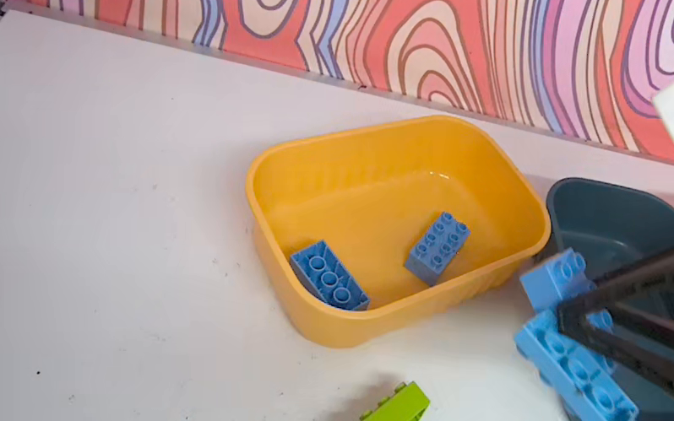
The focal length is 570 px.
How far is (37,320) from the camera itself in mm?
418

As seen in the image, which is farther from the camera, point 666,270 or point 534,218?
point 534,218

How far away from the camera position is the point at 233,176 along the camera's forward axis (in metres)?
0.530

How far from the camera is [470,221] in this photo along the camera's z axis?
544mm

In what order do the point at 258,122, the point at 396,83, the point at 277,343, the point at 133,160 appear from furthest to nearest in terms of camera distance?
the point at 396,83
the point at 258,122
the point at 133,160
the point at 277,343

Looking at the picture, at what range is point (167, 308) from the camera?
0.438 m

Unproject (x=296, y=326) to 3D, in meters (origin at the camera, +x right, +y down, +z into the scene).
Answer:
(-0.026, 0.082, 0.434)

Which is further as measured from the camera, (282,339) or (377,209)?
(377,209)

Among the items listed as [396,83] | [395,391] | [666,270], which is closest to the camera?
[666,270]

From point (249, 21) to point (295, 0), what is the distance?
5.6 cm

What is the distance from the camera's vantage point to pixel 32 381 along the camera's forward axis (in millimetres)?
391

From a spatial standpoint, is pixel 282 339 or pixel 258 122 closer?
pixel 282 339

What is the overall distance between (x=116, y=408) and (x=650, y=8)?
0.631 meters

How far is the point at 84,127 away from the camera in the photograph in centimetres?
53.5

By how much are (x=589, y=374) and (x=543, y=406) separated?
19.4 cm

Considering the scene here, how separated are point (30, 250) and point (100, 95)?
0.552 ft

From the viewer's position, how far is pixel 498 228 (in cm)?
53.0

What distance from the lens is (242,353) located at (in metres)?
0.423

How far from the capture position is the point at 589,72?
65.3cm

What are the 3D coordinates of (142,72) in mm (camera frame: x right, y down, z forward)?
(-180, -123, 594)

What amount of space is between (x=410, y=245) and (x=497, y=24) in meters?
0.278

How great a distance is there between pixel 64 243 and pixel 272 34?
313mm

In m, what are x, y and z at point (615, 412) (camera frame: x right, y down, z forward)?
(0.136, 0.092, 0.254)
